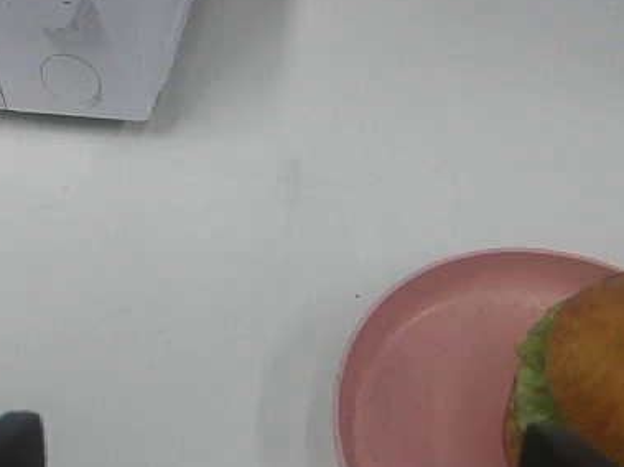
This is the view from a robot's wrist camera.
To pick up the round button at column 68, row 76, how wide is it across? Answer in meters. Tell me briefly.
The round button at column 68, row 76 measures 0.034 m across.

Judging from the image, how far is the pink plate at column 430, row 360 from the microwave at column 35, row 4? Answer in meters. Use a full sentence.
The actual distance between the pink plate at column 430, row 360 and the microwave at column 35, row 4 is close to 0.275 m.

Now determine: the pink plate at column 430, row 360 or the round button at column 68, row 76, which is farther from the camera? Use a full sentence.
Of the pink plate at column 430, row 360 and the round button at column 68, row 76, the one farther from the camera is the round button.

